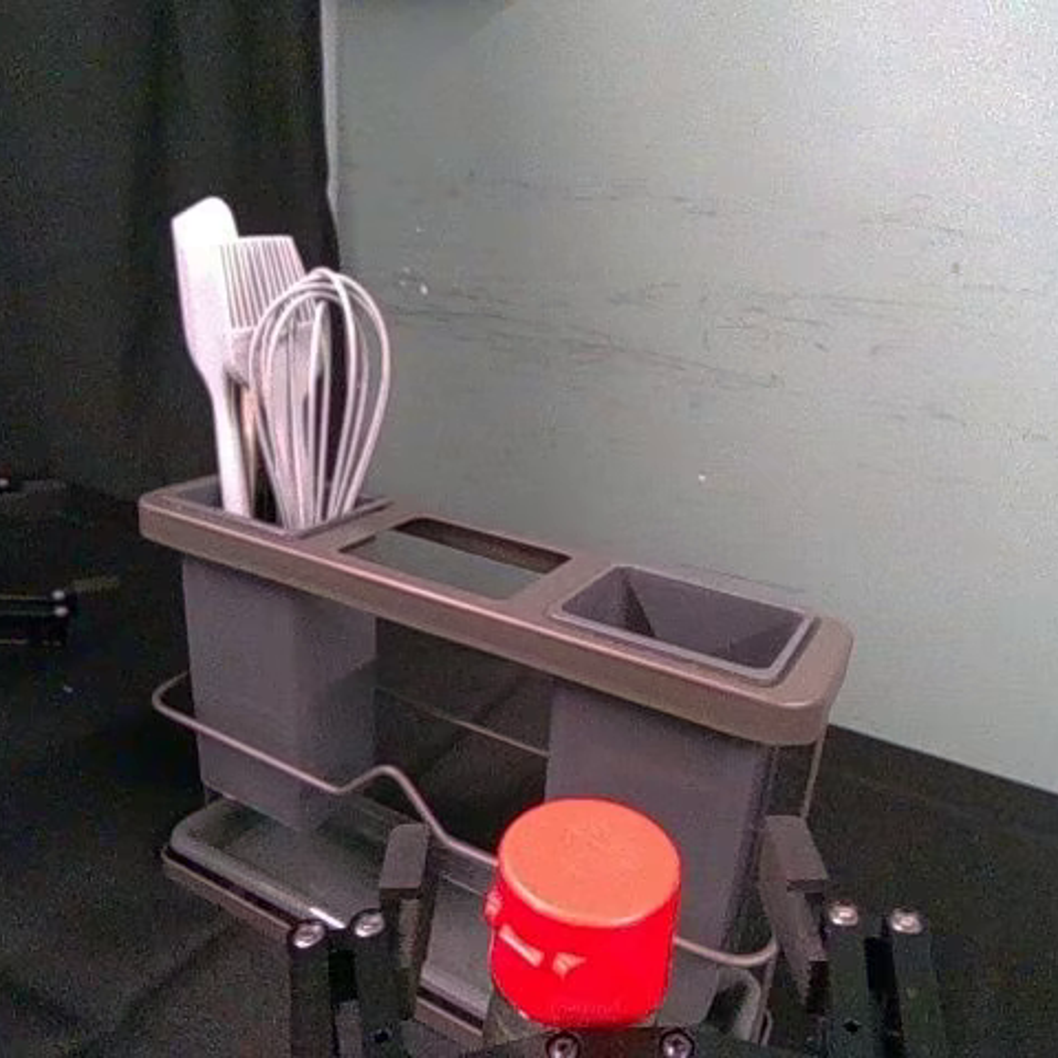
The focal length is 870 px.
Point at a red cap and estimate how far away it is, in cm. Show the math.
Position in the image: (580, 902)
Edges: (486, 913), (677, 913)
Size in pixels = 677 - 486 = 191 px
Physical size ≈ 3.0 cm
Distance from the camera = focal length · physical size / size in pixels = 870 · 3.0 / 191 = 13.7 cm
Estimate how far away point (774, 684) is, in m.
0.210
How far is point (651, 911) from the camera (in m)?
0.126
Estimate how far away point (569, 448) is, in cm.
88.0
